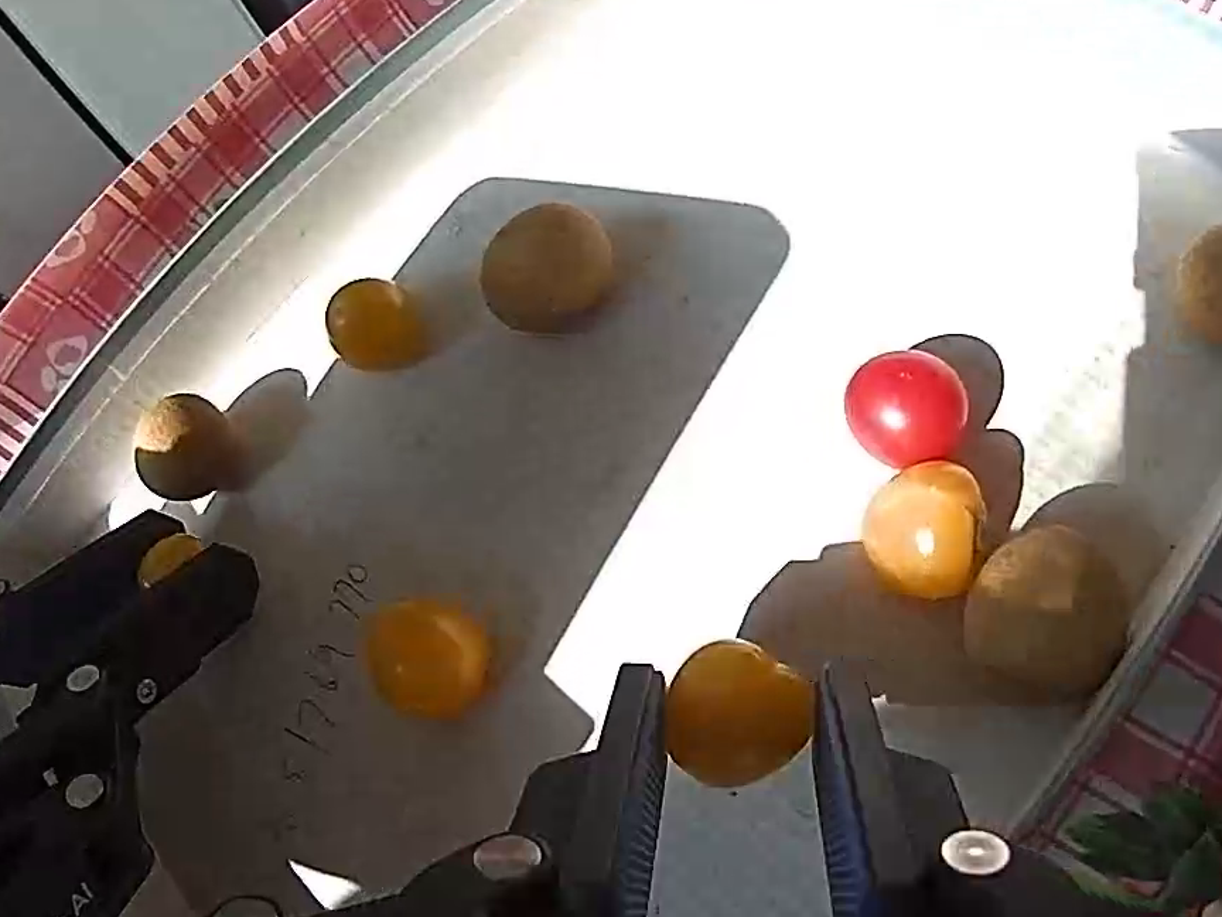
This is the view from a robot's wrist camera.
Question: If the photo were flipped vertically, which side would the red cherry tomato at pixel (900, 404) be on, left or right?
Answer: right

Question: If the photo were rotated 180 degrees, which side of the pale round fruit at pixel (546, 269) would the tan fruit at pixel (1050, 607) be on, left or right?
Answer: left

Question: Which edge of the photo, right or left, is the red cherry tomato at pixel (900, 404) farther from?
Answer: left

Question: For someone standing in front of the camera and facing it, is the tan fruit at pixel (1050, 607) to their right or left?
Answer: left

